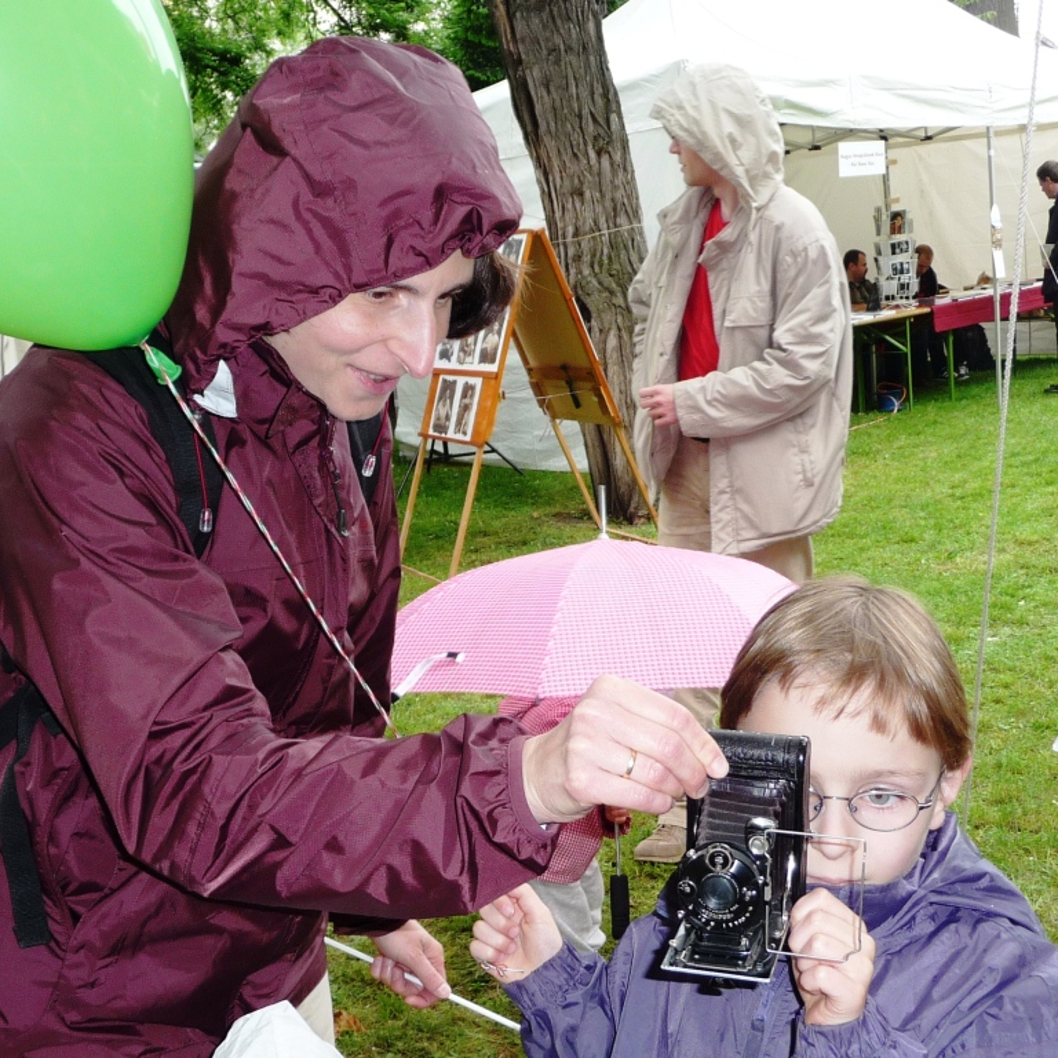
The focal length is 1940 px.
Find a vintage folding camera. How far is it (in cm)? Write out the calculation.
Pixel: (744, 858)
Edge pixels: (717, 974), (772, 734)
Span in pixels = √((772 − 717)² + (974 − 734)²) = 246 px
Physical span ≈ 17.5 cm
Depth = focal length × physical span ÷ span in pixels = 1940 × 17.5 ÷ 246 = 138.0 cm
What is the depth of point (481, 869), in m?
1.29
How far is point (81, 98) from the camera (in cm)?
133.6
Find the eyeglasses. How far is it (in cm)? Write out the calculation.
Pixel: (879, 807)
Edge pixels: (809, 809), (936, 802)
Span in pixels = √((936 − 809)² + (809 − 802)²) = 127 px
Physical span ≈ 10.6 cm
Depth = focal length × physical span ÷ span in pixels = 1940 × 10.6 ÷ 127 = 161.9 cm
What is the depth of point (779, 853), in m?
1.40
